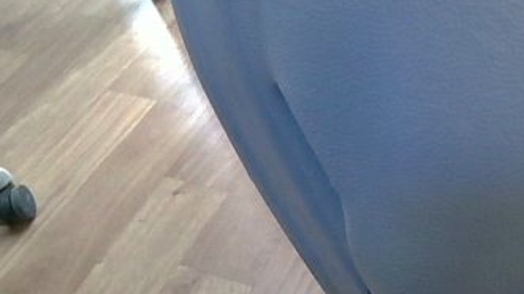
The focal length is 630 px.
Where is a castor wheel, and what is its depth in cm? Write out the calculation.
Position in the image: (11, 207)
Edges: (12, 185), (12, 226)
Span in the image = 226 - 185 = 41 px
Real span: about 5.8 cm
Depth = focal length * real span / span in the image = 630 * 5.8 / 41 = 89.1 cm
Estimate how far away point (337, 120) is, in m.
0.081
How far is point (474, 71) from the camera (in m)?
0.071
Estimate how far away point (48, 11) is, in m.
1.323
